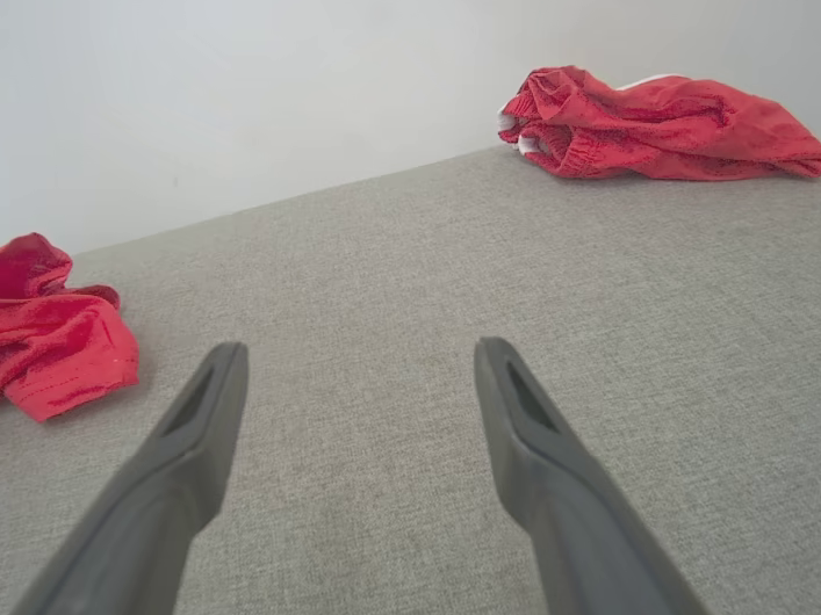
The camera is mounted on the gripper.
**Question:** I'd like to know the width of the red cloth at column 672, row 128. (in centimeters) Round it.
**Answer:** 6 centimeters.

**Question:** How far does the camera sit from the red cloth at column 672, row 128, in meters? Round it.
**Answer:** 0.32 meters.

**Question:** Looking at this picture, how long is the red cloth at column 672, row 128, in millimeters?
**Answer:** 188 millimeters.

